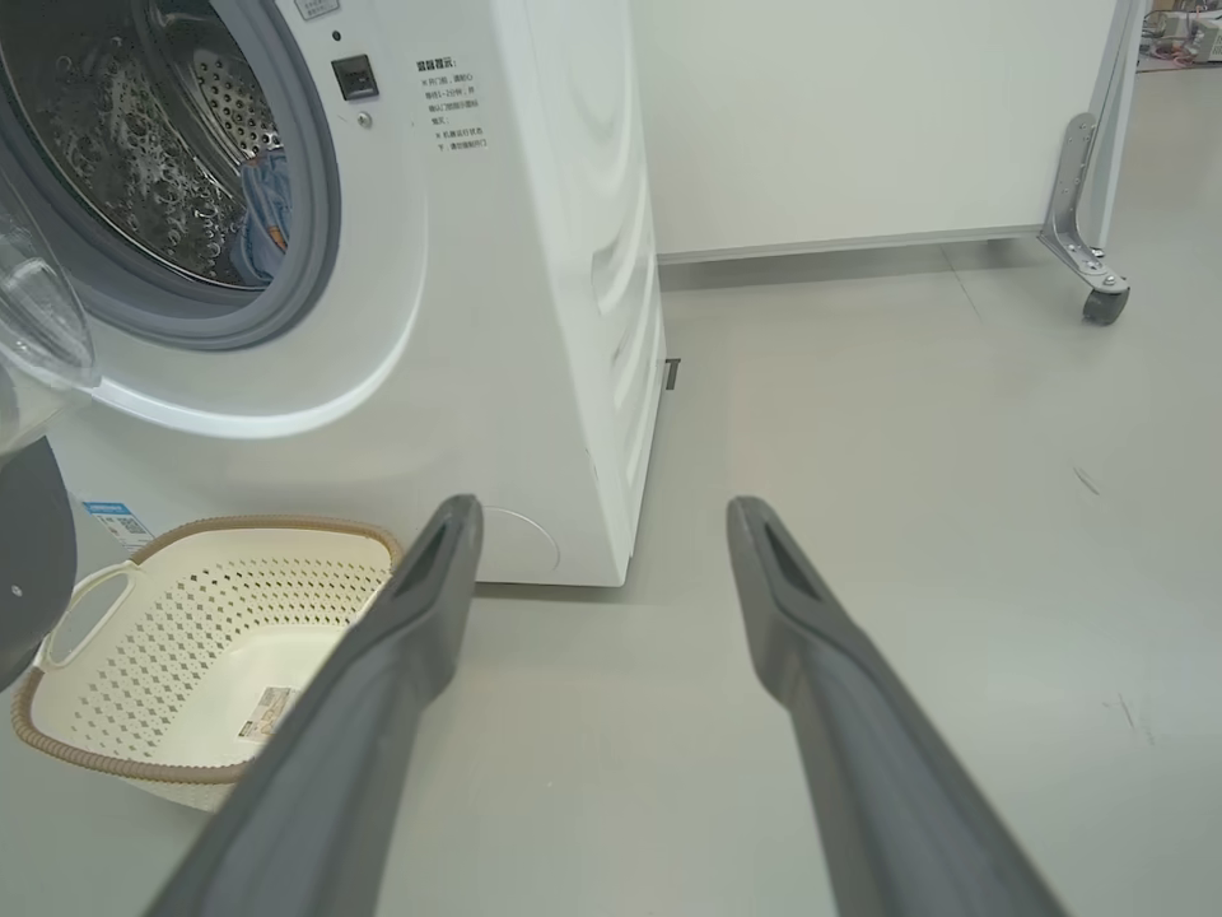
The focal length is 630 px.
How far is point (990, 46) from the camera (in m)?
0.773
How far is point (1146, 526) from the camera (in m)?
0.594
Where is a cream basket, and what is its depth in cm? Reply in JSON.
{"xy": [158, 704], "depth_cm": 58.0}
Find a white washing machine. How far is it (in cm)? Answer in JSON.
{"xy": [362, 371], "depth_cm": 49.2}
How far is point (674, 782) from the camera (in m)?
0.492
